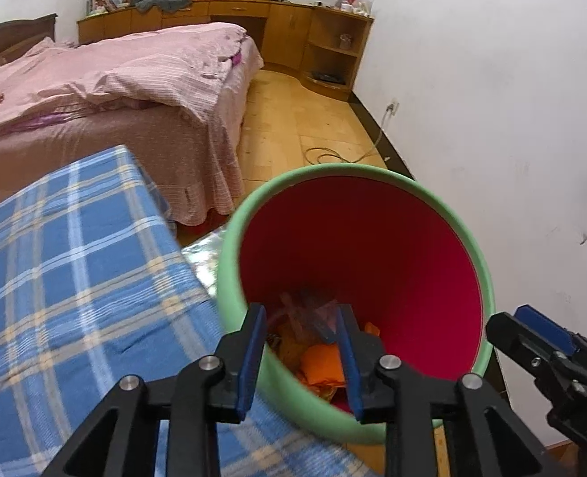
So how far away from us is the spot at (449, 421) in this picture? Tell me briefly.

The camera is separated from the spot at (449, 421) by 60 mm.

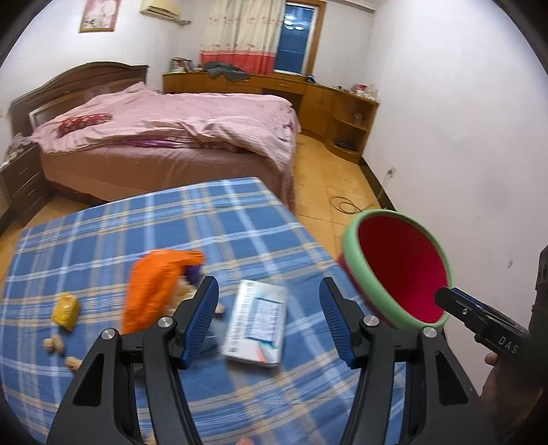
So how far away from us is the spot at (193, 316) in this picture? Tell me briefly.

The camera is separated from the spot at (193, 316) by 79 mm.

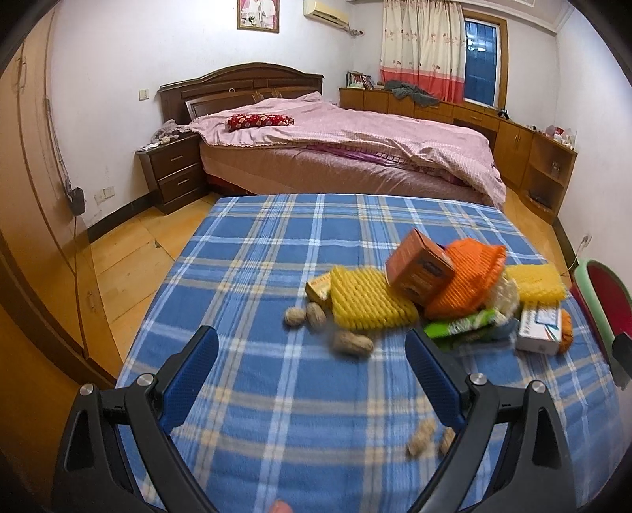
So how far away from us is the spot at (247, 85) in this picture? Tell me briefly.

The camera is separated from the spot at (247, 85) by 1853 mm.

